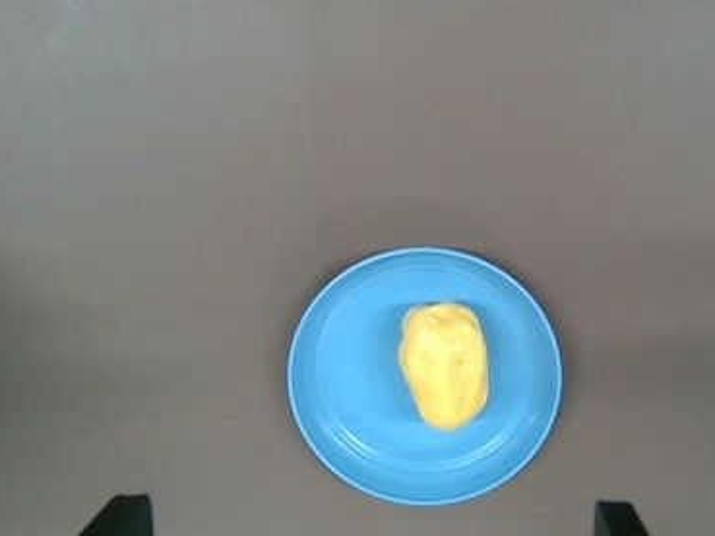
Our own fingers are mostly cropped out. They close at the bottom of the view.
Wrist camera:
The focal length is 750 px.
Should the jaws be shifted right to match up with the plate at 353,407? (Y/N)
N
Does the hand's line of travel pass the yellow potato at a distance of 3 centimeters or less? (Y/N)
N
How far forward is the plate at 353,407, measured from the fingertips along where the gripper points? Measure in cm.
39.1
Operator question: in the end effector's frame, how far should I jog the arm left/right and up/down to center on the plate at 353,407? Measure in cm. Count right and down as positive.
[-4.2, 10.8]
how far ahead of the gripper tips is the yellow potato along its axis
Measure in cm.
33.5
